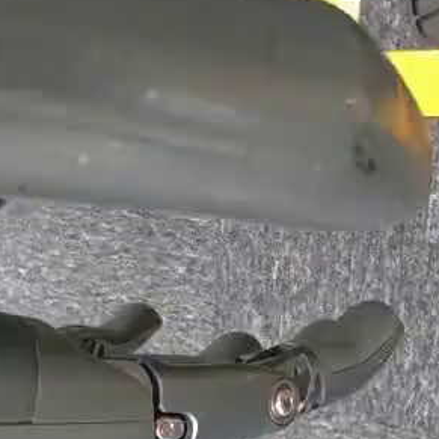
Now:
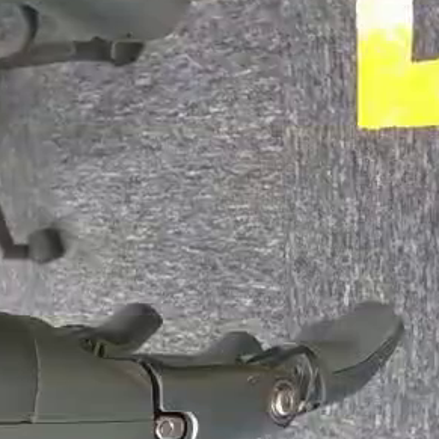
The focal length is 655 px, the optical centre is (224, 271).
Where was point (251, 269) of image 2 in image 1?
[185, 237]
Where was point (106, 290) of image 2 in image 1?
[41, 247]
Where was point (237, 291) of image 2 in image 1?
[171, 258]
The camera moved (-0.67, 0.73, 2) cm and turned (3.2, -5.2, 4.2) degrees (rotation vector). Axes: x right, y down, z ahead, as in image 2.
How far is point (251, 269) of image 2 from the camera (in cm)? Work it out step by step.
Same point in image 1: (185, 237)
Lens distortion: small
Corrected for the turn = (185, 237) rotated by (-3.2, 5.2, -4.2) degrees = (243, 274)
Disparity in x = 243 − 251 = -8 px, too small to triangulate
Estimated depth ≈ 78.4 cm
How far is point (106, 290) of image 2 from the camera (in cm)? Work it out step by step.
Same point in image 1: (41, 247)
Lens distortion: small
Corrected for the turn = (41, 247) rotated by (-3.2, 5.2, -4.2) degrees = (104, 295)
Disparity in y = 295 − 290 = 5 px, too small to triangulate
Estimated depth ≈ 98.0 cm
